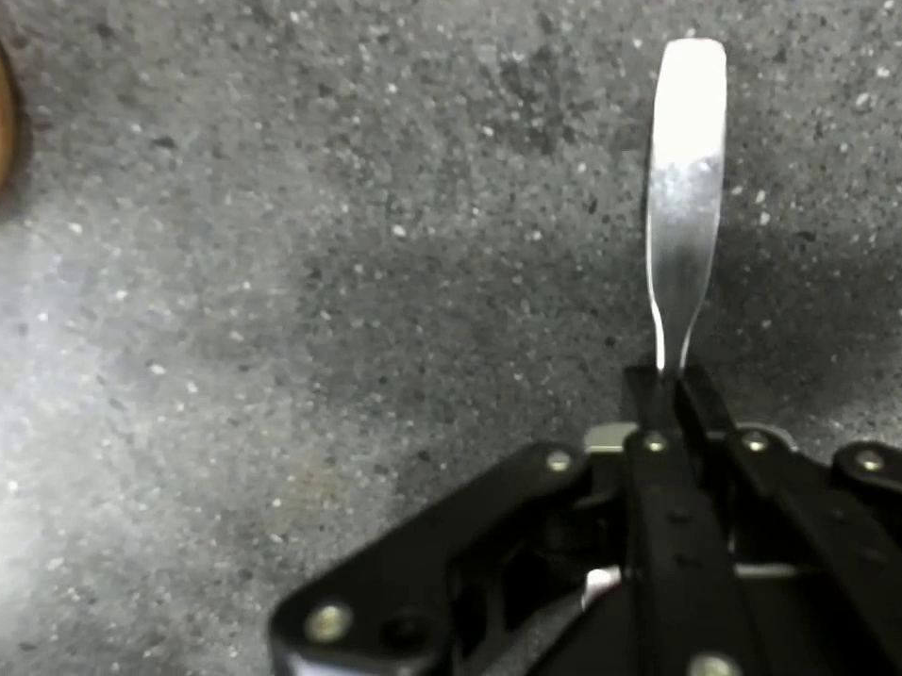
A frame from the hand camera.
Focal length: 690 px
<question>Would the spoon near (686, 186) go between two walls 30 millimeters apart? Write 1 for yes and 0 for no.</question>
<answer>1</answer>
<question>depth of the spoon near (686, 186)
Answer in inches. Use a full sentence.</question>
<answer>In this image, the depth of the spoon near (686, 186) is roughly 6.0 inches.</answer>
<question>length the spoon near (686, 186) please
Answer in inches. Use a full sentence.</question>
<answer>A ruler laid along the spoon near (686, 186) would read about 2.9 inches.</answer>
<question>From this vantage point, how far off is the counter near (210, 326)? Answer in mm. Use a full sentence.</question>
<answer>From the viewpoint of this photo, the counter near (210, 326) is 175 millimeters away.</answer>
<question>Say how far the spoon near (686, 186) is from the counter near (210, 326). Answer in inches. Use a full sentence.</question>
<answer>Taking depth into account, the spoon near (686, 186) and the counter near (210, 326) are 4.8 inches apart.</answer>
